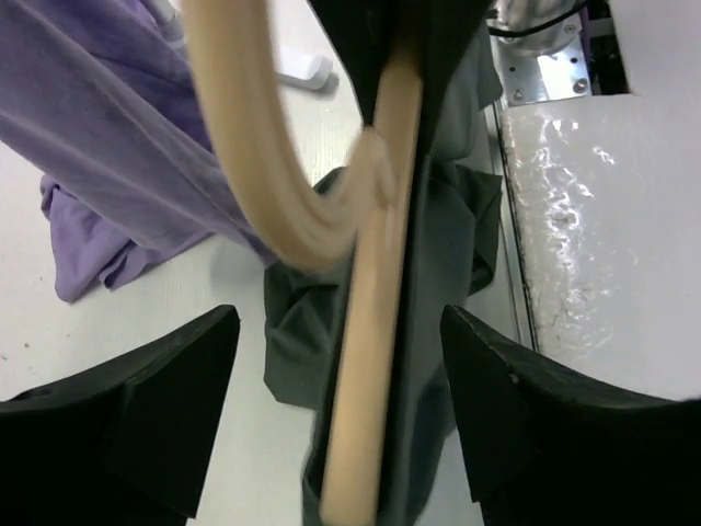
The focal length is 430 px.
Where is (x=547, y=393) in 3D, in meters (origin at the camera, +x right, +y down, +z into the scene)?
(0.033, 0.021, 0.072)

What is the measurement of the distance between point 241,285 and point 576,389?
381 mm

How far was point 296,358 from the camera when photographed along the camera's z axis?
376 millimetres

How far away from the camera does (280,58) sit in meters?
0.449

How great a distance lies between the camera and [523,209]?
0.405 metres

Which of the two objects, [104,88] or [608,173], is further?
[608,173]

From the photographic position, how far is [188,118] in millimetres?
271

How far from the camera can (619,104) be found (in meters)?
0.411

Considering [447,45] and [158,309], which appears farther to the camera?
[158,309]

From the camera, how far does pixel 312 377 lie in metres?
0.360

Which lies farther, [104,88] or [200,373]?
[104,88]

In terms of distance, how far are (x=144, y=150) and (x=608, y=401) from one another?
0.615ft

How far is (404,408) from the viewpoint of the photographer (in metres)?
0.119

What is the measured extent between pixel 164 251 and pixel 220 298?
0.078 m

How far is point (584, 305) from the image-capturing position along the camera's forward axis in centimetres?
37.8

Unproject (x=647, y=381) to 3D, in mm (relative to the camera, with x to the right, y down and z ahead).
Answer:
(250, 96, 359)

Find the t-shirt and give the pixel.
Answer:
(443, 274)

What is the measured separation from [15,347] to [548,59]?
24.32 inches
